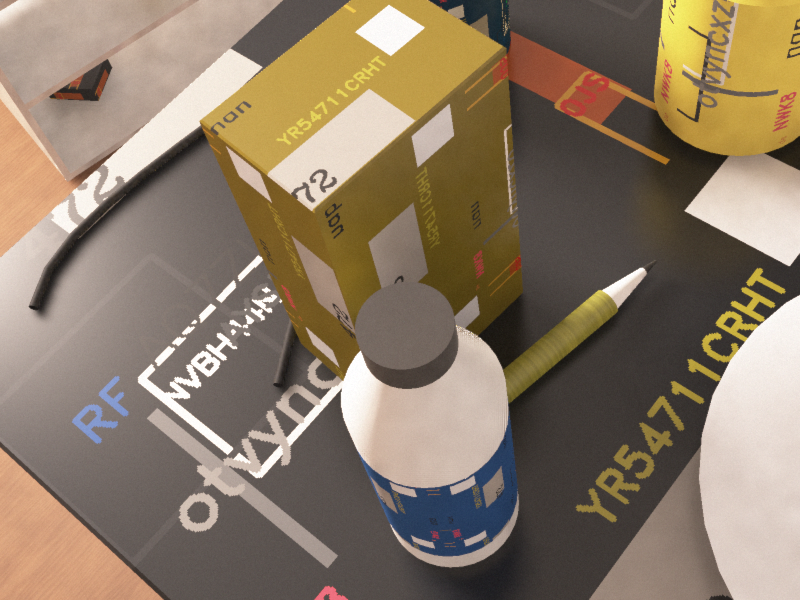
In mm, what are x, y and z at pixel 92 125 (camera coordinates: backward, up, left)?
(-1678, 282, 497)

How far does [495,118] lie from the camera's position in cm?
37.4

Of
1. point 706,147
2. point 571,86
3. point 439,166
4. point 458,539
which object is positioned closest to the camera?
point 439,166

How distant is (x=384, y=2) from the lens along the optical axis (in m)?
0.369

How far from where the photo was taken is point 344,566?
0.433 metres

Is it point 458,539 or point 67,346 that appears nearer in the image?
point 458,539

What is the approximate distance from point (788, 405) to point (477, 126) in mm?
182

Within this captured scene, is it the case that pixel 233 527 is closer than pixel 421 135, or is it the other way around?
pixel 421 135

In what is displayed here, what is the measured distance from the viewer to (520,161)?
52.8cm

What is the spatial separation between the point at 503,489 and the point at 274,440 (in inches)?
4.94

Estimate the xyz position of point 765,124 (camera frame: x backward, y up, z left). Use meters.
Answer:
(-0.484, 0.082, -0.170)

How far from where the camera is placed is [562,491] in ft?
1.432

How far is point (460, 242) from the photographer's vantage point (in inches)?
16.18

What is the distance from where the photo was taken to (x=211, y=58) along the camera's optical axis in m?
1.718

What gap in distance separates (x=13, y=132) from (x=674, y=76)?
4.762 feet

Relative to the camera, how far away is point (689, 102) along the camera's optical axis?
48.9 centimetres

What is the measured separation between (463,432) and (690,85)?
9.26 inches
